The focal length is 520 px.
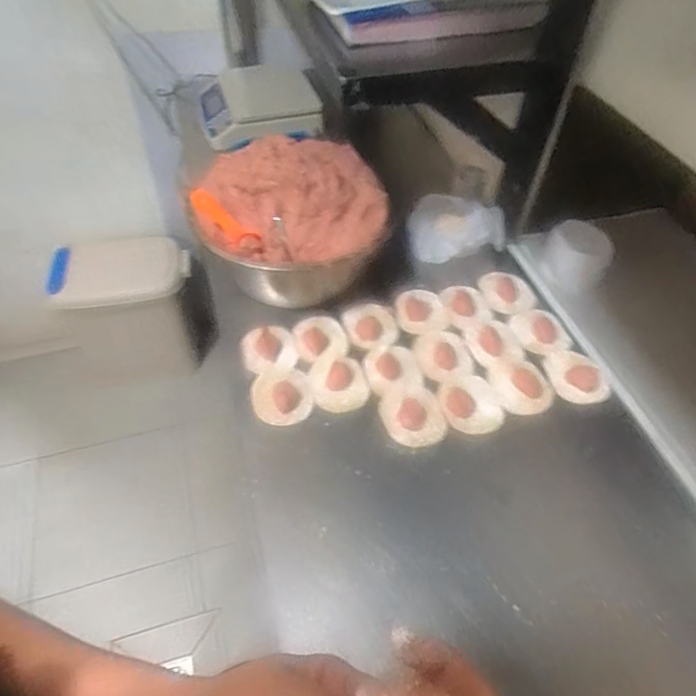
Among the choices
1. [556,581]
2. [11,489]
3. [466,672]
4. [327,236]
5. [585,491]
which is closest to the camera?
[466,672]

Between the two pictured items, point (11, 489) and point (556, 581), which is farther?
point (11, 489)

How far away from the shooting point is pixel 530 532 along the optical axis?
1.821ft

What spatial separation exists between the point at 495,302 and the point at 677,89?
1.064 feet

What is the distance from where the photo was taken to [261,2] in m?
1.079

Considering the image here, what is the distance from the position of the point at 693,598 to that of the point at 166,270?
1.289 m

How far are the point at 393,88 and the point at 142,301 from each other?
0.954 meters

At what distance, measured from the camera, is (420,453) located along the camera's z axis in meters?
0.613

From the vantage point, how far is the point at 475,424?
2.098 feet

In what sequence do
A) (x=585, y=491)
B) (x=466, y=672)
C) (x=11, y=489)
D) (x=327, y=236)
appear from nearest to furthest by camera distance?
1. (x=466, y=672)
2. (x=585, y=491)
3. (x=327, y=236)
4. (x=11, y=489)

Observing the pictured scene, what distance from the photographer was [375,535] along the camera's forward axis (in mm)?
556

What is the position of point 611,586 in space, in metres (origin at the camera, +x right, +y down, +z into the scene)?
(0.266, 0.240, 0.524)

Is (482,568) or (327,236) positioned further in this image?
(327,236)

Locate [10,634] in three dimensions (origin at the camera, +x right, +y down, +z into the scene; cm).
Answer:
(-19.2, 16.3, 29.6)

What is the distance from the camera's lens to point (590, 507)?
57.2 centimetres

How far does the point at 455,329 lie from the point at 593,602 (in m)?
0.366

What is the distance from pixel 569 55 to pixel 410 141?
562 mm

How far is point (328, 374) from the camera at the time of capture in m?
0.671

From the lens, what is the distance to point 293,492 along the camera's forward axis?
1.911 ft

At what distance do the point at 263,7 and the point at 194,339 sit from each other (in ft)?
3.317

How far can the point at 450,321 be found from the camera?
0.739m

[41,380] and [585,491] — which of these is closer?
[585,491]

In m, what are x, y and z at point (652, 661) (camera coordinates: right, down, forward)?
(0.285, 0.293, 0.486)
